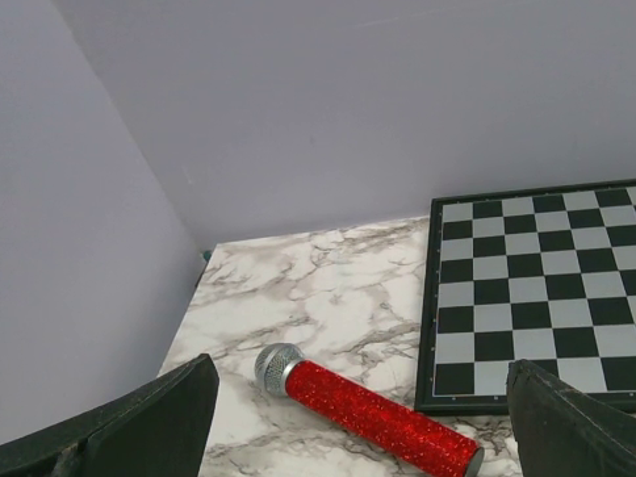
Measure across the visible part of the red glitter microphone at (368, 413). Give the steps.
Real size: about 3.7 cm
Edge pixels: (358, 434), (378, 394)
Apparent size = sqrt((378 - 358)^2 + (434 - 394)^2) = 45 px
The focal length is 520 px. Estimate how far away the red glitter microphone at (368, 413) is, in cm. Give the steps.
Distance = focal length * real size / apparent size = 520 * 3.7 / 45 = 42.8 cm
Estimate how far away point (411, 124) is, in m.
0.594
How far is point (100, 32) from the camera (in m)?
0.542
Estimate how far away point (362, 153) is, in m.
0.623
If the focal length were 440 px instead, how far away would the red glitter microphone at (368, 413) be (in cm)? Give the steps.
Distance = focal length * real size / apparent size = 440 * 3.7 / 45 = 36.2 cm
